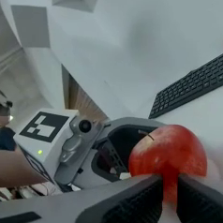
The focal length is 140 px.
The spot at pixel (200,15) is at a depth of 13.1 inches.
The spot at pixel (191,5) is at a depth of 13.1 inches.
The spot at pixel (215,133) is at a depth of 6.9 inches.
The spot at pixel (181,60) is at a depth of 19.9 inches.
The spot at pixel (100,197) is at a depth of 3.0 inches.
